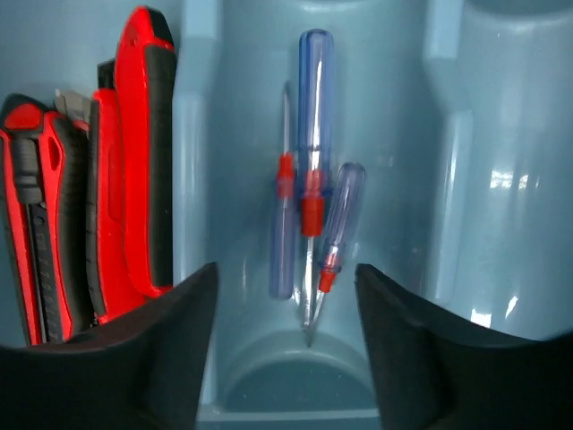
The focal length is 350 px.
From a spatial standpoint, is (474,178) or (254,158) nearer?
(254,158)

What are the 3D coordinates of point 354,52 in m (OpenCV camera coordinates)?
(0.038, -0.097, 0.205)

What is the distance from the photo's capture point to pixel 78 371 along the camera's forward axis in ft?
0.171

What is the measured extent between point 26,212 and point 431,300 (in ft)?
0.678

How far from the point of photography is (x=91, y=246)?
0.176m

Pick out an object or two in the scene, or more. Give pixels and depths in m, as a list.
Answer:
- red-and-black utility knives [143,134]: 0.166 m

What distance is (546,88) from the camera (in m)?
0.217

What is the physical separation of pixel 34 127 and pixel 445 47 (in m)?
0.209

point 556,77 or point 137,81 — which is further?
point 556,77

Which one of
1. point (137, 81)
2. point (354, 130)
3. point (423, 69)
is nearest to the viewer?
point (137, 81)

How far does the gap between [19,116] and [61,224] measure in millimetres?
55

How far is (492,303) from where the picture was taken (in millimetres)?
242

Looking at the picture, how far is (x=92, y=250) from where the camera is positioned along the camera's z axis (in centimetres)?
17.6

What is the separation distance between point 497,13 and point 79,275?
0.922 ft

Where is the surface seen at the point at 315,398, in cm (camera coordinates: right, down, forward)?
(1.5, 11.0, 21.3)

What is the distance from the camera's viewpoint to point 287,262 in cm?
22.4

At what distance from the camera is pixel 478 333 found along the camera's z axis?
0.244 ft

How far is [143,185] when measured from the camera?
16.9cm
